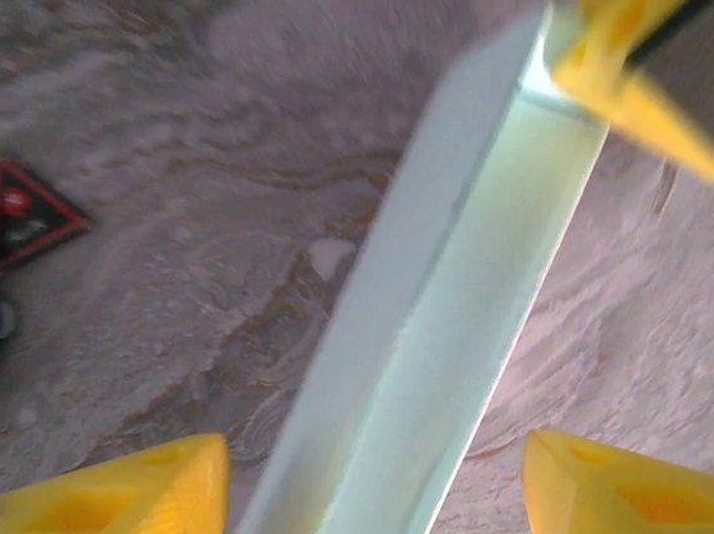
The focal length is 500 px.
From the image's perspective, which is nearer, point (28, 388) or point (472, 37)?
point (472, 37)

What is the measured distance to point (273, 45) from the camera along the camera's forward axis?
24.4 cm

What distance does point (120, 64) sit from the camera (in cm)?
25.9

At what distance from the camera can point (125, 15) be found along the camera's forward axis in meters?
0.259

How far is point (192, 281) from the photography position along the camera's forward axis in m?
0.245

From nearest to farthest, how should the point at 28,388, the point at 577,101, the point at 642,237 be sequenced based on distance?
the point at 577,101, the point at 642,237, the point at 28,388

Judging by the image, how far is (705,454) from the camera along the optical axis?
0.656 feet

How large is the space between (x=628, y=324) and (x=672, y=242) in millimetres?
40

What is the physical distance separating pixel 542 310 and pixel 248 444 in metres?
0.148

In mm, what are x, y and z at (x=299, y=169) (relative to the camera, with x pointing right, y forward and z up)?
(-27, 238, 46)

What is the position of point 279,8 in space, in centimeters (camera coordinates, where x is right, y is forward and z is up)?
(-3.8, 24.4, 12.6)

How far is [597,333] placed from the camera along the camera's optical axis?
8.28 inches

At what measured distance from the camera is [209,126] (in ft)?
0.813

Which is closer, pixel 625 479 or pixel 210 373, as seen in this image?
pixel 625 479

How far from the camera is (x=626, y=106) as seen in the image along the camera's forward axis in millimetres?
81

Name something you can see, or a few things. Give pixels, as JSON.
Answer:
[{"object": "box", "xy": [449, 298]}]

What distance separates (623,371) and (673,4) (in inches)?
6.88
